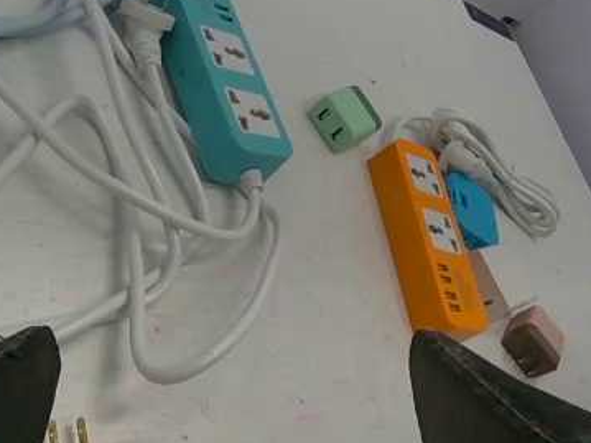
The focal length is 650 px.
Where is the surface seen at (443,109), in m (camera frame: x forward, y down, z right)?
(0.600, -0.100, 0.132)

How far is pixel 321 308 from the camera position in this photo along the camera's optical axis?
0.408 m

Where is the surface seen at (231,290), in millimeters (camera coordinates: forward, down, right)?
(367, 40, -37)

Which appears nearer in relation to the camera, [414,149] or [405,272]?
[405,272]

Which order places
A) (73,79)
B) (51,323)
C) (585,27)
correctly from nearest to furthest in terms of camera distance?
(51,323)
(73,79)
(585,27)

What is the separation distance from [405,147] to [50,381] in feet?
1.345

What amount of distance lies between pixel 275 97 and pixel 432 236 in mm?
154

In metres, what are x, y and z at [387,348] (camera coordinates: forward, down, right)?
(0.431, 0.085, 0.061)

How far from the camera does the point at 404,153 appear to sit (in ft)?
1.669

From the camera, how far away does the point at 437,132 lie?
23.22 inches

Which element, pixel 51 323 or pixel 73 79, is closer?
pixel 51 323

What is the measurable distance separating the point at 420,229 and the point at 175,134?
193 mm

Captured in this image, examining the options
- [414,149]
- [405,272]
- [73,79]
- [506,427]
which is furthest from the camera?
[414,149]

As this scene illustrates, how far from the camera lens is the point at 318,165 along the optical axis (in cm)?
48.1

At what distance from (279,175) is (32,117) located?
0.182 m

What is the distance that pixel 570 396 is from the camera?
21.90 inches

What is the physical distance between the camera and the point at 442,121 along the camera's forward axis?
584 mm

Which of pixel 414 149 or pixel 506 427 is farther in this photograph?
pixel 414 149

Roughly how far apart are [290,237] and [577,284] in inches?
15.27

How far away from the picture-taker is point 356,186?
50.0 cm

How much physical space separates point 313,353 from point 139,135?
16.2 centimetres

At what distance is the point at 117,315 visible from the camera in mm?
309

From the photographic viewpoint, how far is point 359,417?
382 millimetres
